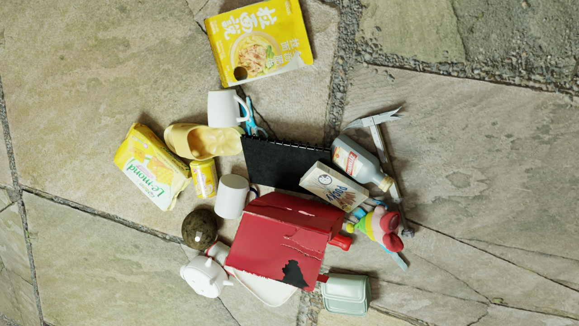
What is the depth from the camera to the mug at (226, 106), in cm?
103.8
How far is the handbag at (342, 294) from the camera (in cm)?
110.6
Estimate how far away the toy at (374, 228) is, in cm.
98.8
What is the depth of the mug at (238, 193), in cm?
113.3
